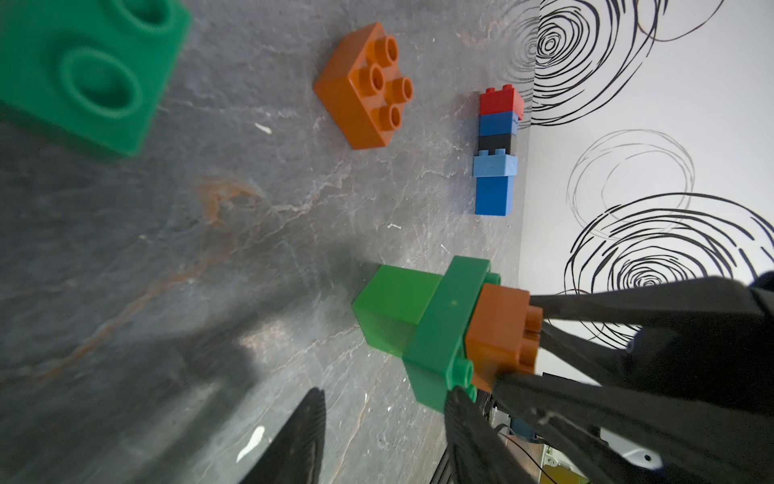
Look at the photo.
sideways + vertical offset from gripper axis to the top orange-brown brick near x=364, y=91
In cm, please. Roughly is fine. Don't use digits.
One centimetre left and nine centimetres up.
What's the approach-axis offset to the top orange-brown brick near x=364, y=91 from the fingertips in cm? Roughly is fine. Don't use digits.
Five centimetres.
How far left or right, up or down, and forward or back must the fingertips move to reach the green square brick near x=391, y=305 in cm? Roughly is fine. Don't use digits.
Zero centimetres right, one centimetre up and four centimetres forward.
